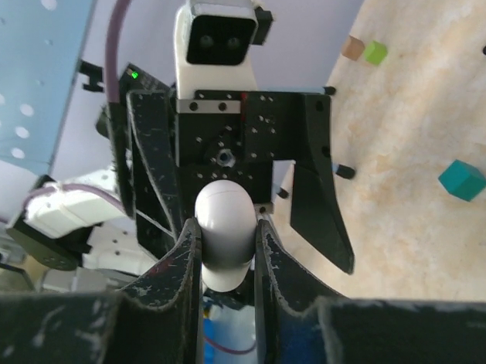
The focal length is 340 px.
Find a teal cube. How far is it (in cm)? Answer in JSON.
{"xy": [463, 180], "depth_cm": 29.3}
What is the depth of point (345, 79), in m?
0.647
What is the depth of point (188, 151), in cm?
23.5
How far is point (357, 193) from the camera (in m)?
0.488
